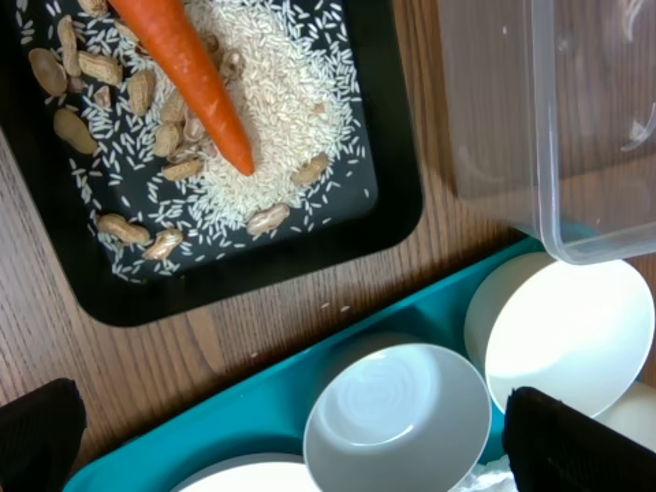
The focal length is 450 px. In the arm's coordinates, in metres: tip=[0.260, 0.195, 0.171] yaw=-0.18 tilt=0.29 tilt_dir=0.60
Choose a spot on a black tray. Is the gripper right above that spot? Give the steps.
Black tray: at (122, 302)
Going straight down, the gripper lands at: (233, 230)
Offset right in the image ≈ -0.063 m
Offset up in the image ≈ -0.036 m
Image right, in the arm's axes = (cos(yaw), sin(yaw)) = (cos(-0.18), sin(-0.18)) = (0.984, -0.179)
Image up, in the arm's axes = (-sin(yaw), cos(yaw)) = (0.179, 0.984)
Move = offset right × image right + offset up × image up = -0.063 × (0.984, -0.179) + (-0.036) × (0.179, 0.984) = (-0.068, -0.024) m
New position = tip + move = (0.260, 0.195) + (-0.068, -0.024) = (0.192, 0.171) m
Distance to move = √((-0.068)² + (-0.024)²) = 0.072 m
Lined up (within 0.02 m)? 0.072 ≥ 0.02, so no
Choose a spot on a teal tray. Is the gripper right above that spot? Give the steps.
Teal tray: at (249, 421)
Going straight down, the gripper lands at: (233, 230)
Offset right in the image ≈ 0.008 m
Offset up in the image ≈ -0.133 m
Image right, in the arm's axes = (cos(yaw), sin(yaw)) = (cos(-0.18), sin(-0.18)) = (0.984, -0.179)
Image up, in the arm's axes = (-sin(yaw), cos(yaw)) = (0.179, 0.984)
Move = offset right × image right + offset up × image up = 0.008 × (0.984, -0.179) + (-0.133) × (0.179, 0.984) = (-0.016, -0.132) m
New position = tip + move = (0.260, 0.195) + (-0.016, -0.132) = (0.244, 0.063) m
Distance to move = √((-0.016)² + (-0.132)²) = 0.133 m
Lined up (within 0.02 m)? 0.133 ≥ 0.02, so no
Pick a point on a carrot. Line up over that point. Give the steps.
Carrot: at (167, 21)
Going straight down, the gripper lands at: (233, 230)
Offset right in the image ≈ -0.028 m
Offset up in the image ≈ 0.105 m
Image right, in the arm's axes = (cos(yaw), sin(yaw)) = (cos(-0.18), sin(-0.18)) = (0.984, -0.179)
Image up, in the arm's axes = (-sin(yaw), cos(yaw)) = (0.179, 0.984)
Move = offset right × image right + offset up × image up = -0.028 × (0.984, -0.179) + 0.105 × (0.179, 0.984) = (-0.009, 0.108) m
New position = tip + move = (0.260, 0.195) + (-0.009, 0.108) = (0.251, 0.303) m
Distance to move = √((-0.009)² + 0.108²) = 0.108 m
Already lined up (within 0.02 m)? 0.108 ≥ 0.02, so no
